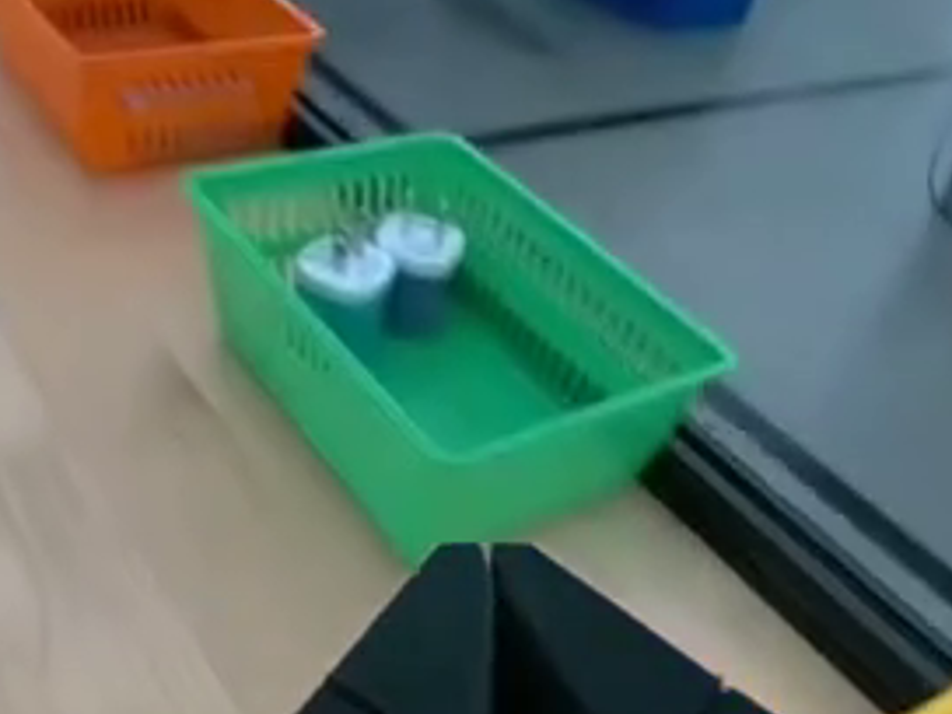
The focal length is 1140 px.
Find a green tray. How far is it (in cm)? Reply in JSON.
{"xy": [470, 334], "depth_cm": 41.5}
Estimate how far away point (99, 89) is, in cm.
43.8
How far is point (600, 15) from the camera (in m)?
3.131
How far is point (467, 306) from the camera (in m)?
0.422
